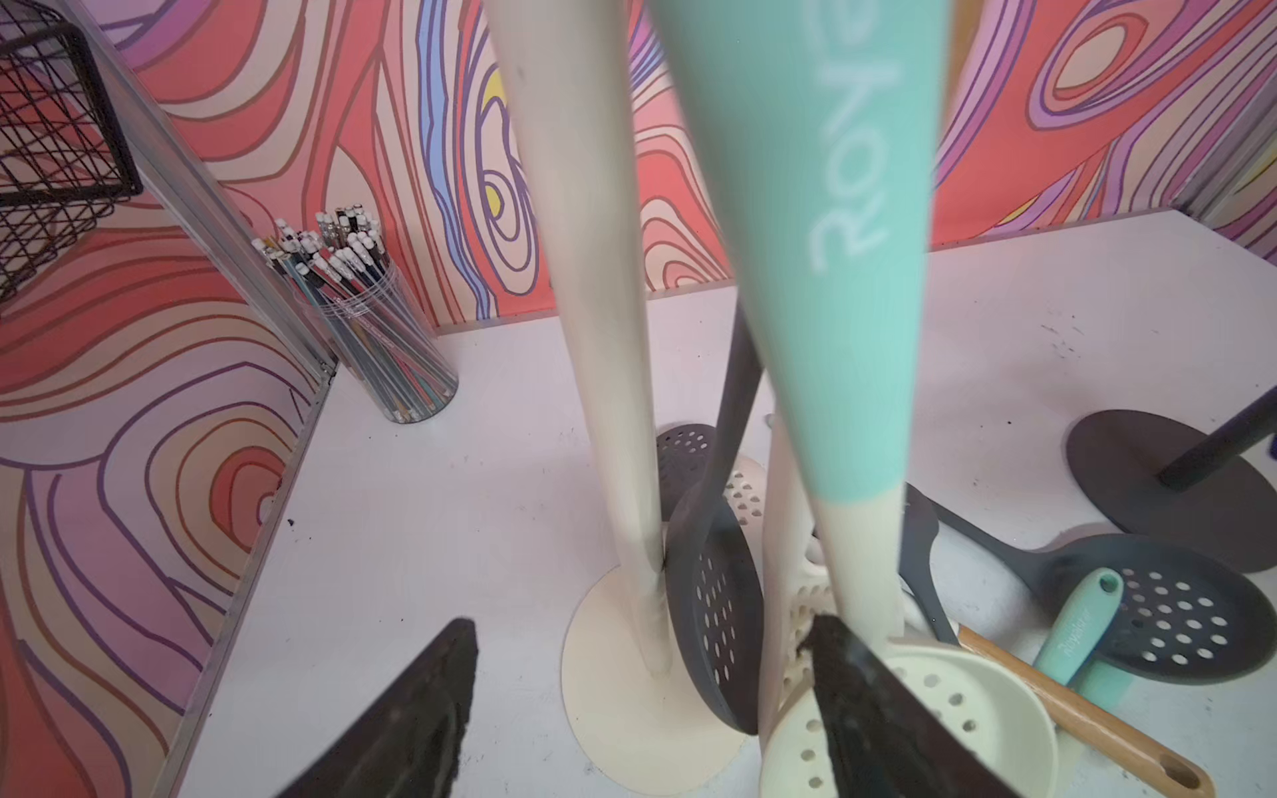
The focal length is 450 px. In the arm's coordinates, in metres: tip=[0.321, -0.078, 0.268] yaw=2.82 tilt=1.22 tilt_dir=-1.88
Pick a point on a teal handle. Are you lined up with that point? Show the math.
Teal handle: at (1084, 619)
Where the gripper would land if lowered straight down: (662, 773)
Gap right in the picture ≈ 0.271 m
Gap up in the picture ≈ 0.065 m
Picture right, in the arm's axes = (cos(yaw), sin(yaw)) = (cos(2.82), sin(2.82)) = (-0.949, 0.316)
Picture up, in the arm's axes = (-sin(yaw), cos(yaw)) = (-0.316, -0.949)
Move = gap right × picture right + gap up × picture up = 0.271 × (-0.949, 0.316) + 0.065 × (-0.316, -0.949) = (-0.278, 0.024) m
Target = tip + move = (0.321, -0.078) + (-0.278, 0.024) = (0.043, -0.054) m
Length of the move = √((-0.278)² + 0.024²) = 0.279 m
Lined up (within 0.02 m)? 0.279 ≥ 0.02, so no
